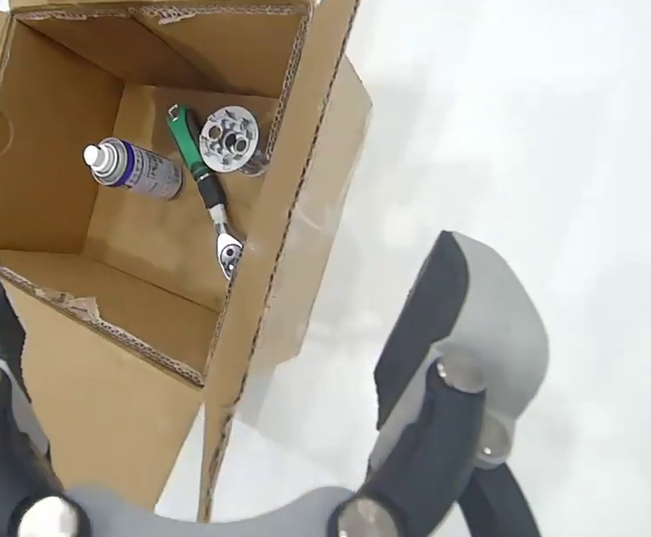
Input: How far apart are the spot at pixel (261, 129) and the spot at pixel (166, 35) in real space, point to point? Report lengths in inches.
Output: 5.0 inches
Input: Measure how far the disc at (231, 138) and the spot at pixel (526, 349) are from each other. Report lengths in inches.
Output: 12.8 inches
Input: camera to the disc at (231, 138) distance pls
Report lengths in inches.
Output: 14.4 inches
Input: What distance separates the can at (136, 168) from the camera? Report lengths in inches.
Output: 14.1 inches
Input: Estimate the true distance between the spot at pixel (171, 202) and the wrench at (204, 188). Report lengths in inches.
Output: 2.4 inches
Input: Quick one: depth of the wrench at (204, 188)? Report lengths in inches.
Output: 15.8 inches
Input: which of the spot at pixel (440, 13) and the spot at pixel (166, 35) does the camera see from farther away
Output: the spot at pixel (440, 13)
